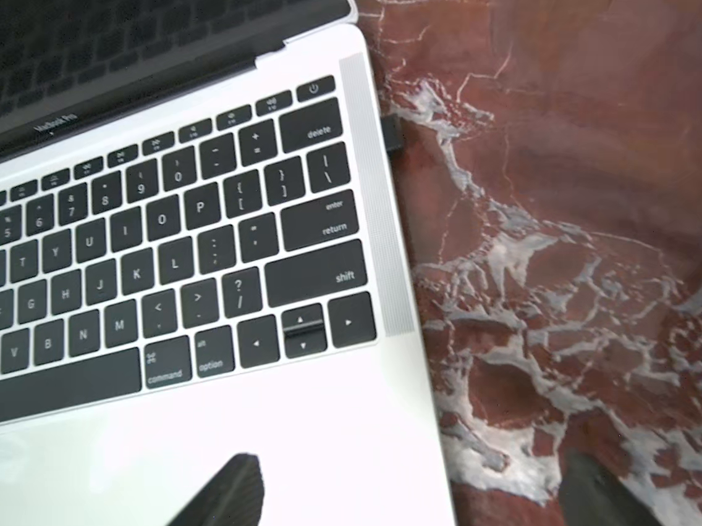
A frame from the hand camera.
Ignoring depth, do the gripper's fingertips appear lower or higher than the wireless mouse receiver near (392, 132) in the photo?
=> Lower
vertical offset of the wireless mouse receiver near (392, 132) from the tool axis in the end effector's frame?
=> 5.0 cm up
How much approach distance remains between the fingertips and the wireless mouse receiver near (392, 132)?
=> Approximately 9.9 cm
